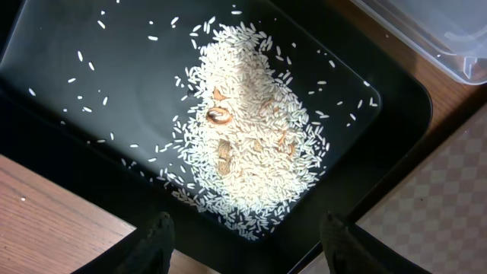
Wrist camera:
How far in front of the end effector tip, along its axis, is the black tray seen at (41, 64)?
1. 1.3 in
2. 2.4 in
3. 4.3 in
3. 4.3 in

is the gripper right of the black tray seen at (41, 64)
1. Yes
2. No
1. Yes

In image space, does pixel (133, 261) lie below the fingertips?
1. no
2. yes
2. yes

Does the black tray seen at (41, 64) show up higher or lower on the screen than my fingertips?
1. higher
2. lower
1. higher

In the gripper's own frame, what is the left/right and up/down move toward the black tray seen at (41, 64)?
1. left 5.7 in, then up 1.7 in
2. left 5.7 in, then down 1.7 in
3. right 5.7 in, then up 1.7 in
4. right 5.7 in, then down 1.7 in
1. left 5.7 in, then up 1.7 in

